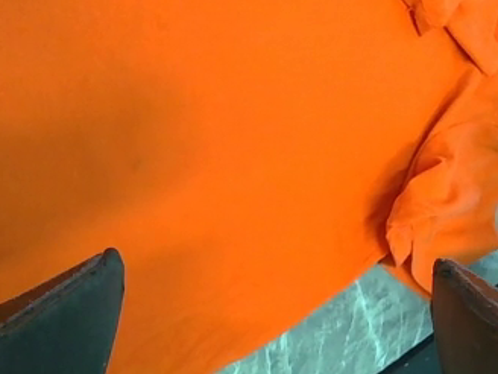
Operator: Depth estimate for the orange cloth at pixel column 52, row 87, please. [centimetres] Roughly is fine. Leave out the unit.
Robot: 23
Operator: What is the lateral distance, with direction, from the gripper tips to the orange cloth? [centimetres] Roughly is fine. Leave out the unit. Use signs: + is right.
Robot: -9
